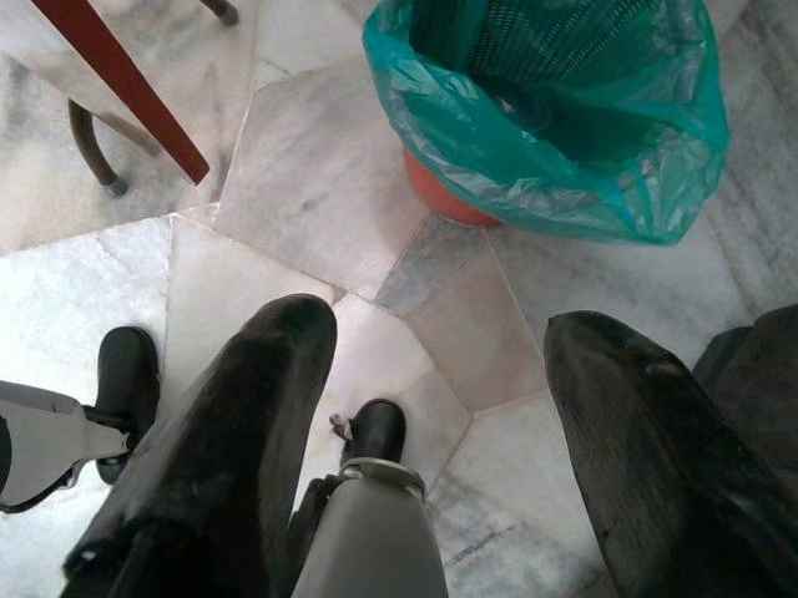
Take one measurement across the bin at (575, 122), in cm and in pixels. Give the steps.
Physical span ≈ 26.0 cm
Edges: (390, 122), (727, 122)
Apparent span = 727 − 390 = 337 px
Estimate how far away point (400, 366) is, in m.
0.648
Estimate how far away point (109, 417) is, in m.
0.549
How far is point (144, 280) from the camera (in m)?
0.648
